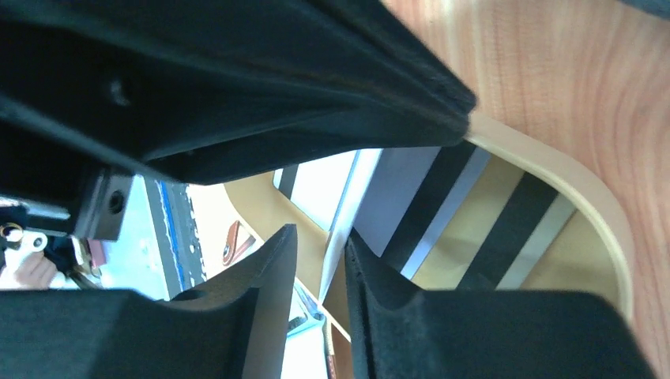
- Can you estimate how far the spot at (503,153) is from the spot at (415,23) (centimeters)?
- 8.2 centimeters.
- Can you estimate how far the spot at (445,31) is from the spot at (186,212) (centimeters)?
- 31.1 centimeters.
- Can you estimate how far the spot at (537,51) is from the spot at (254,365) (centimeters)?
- 13.1 centimeters.
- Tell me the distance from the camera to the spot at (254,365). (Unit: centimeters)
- 7.2 centimeters.
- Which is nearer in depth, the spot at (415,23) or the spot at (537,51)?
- The spot at (537,51).
